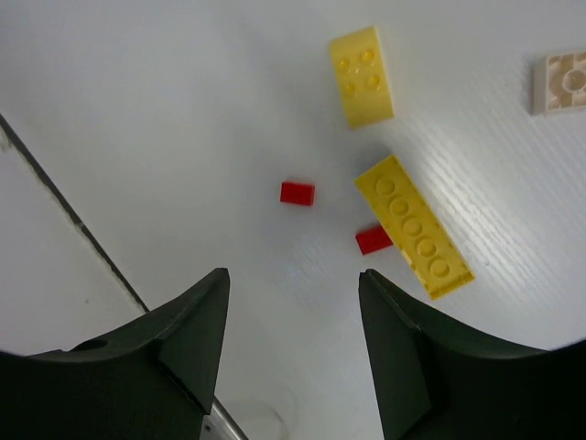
Is a leftward move in the image the correct choice for getting from the tiny red brick near (x=294, y=192) to the yellow brick near (x=385, y=185)?
no
Which way, left or right in the image, would the yellow brick near (x=385, y=185) be shoved if the tiny red brick near (x=294, y=192) were pushed straight into it?
right
